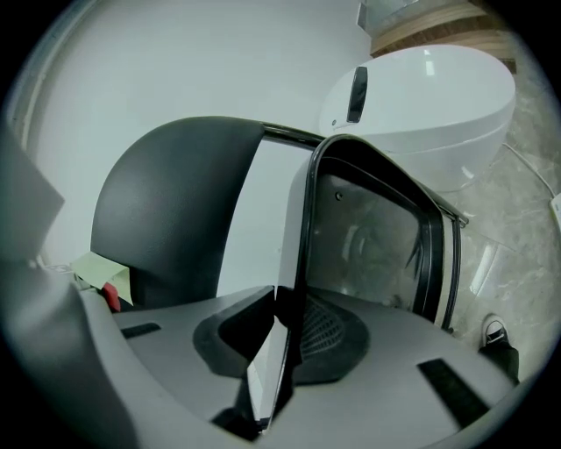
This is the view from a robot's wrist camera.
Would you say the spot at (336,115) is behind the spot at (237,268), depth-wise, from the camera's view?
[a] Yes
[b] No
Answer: [b] No
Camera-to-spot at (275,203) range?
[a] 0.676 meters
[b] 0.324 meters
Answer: [a] 0.676 meters
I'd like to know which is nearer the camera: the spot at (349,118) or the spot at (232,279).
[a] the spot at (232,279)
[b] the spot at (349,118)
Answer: [b] the spot at (349,118)
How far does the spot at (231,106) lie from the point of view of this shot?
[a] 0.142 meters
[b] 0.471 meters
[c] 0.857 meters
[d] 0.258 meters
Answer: [b] 0.471 meters
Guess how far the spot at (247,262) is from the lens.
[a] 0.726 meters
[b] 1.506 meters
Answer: [a] 0.726 meters
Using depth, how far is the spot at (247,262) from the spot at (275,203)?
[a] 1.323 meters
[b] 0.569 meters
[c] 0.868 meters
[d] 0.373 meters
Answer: [d] 0.373 meters
